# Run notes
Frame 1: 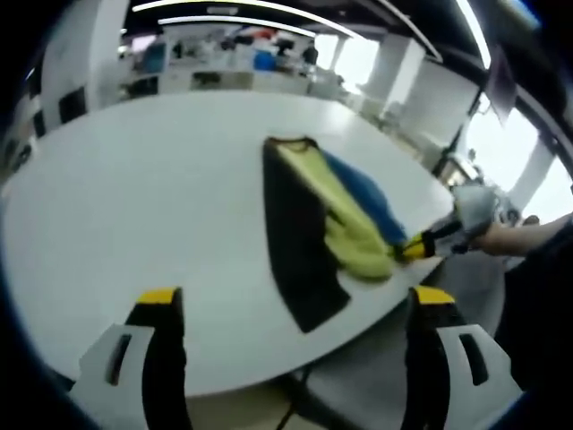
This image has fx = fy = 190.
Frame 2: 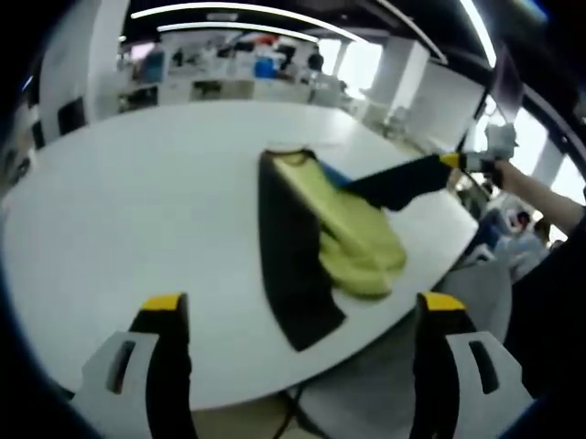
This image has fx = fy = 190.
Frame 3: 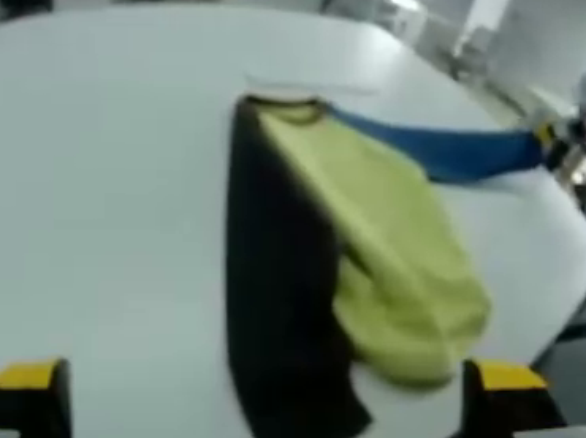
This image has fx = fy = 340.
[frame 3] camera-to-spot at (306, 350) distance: 252 millimetres
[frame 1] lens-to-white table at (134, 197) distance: 271 millimetres
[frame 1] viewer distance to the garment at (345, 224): 323 millimetres
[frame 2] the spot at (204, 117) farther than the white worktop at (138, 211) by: 376 millimetres
